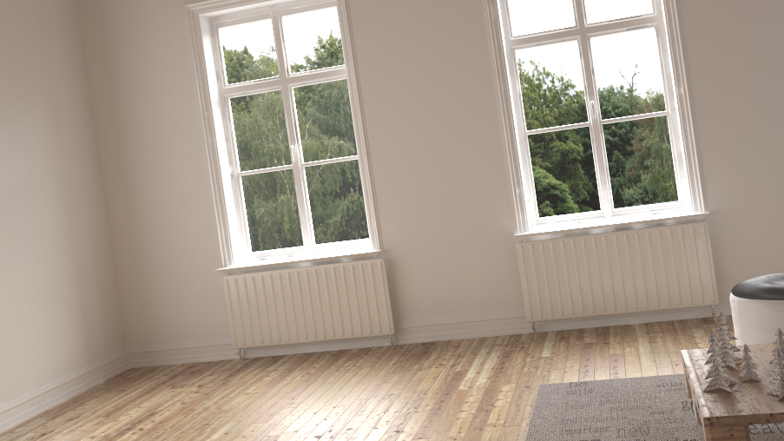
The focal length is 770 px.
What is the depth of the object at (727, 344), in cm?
300.0
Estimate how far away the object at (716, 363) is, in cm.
276.9
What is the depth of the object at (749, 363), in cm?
281.8
